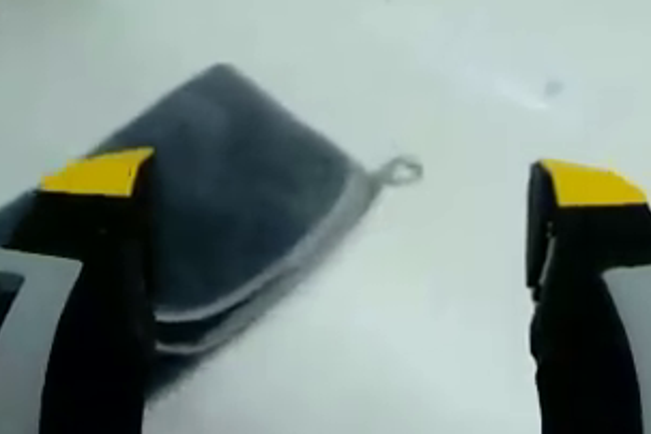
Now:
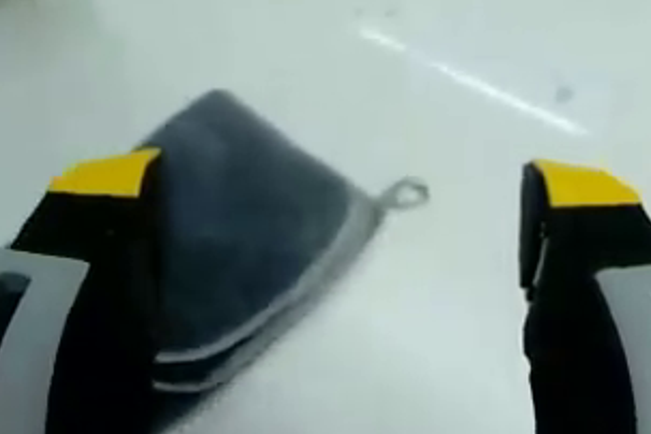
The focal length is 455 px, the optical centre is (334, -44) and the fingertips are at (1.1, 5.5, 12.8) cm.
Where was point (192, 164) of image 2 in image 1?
[192, 135]
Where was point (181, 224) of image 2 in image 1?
[178, 193]
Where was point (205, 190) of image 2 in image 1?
[204, 160]
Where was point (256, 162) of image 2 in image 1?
[257, 134]
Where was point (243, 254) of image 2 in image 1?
[240, 222]
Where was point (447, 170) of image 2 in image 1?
[442, 150]
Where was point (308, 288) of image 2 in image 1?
[303, 257]
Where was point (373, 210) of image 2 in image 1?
[370, 184]
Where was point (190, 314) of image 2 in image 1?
[187, 277]
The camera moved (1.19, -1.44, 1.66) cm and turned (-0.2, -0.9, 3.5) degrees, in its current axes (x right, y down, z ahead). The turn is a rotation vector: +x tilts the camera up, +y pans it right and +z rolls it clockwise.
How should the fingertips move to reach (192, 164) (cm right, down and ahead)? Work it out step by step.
Same point in image 1: (192, 135)
Lens distortion: too large to triangulate
Estimated depth ≈ 30.1 cm
Right of the camera ≈ -10.5 cm
Down from the camera ≈ 15.5 cm
Offset = (right, down, depth) − fingertips = (-10.5, 15.5, 30.1) − (1.1, 5.5, 12.8) = (-11.6, 10.0, 17.3) cm
Between the fingers? no
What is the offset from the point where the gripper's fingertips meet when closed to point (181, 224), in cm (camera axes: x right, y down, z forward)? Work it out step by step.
Same point in image 1: (178, 193)
Lens distortion: too large to triangulate
Estimated depth ≈ 25.6 cm
Right of the camera ≈ -10.3 cm
Down from the camera ≈ 18.2 cm
Offset = (right, down, depth) − fingertips = (-10.3, 18.2, 25.6) − (1.1, 5.5, 12.8) = (-11.4, 12.7, 12.8) cm
Between the fingers? no
